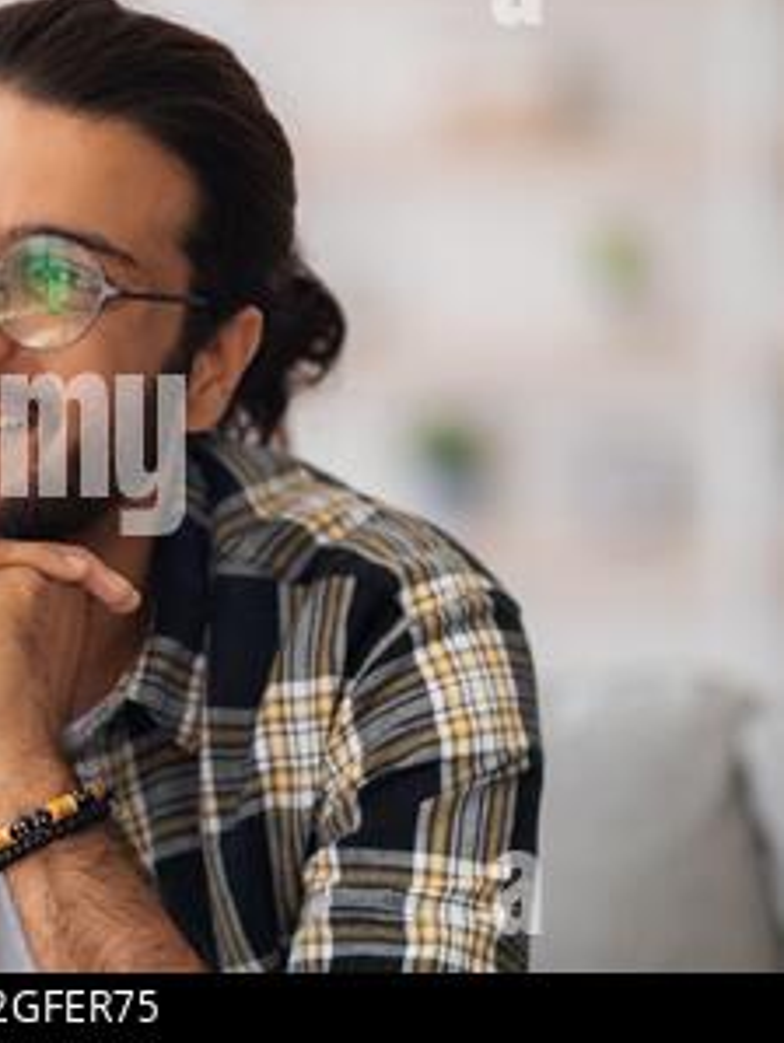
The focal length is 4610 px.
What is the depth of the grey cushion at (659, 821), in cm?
245.9
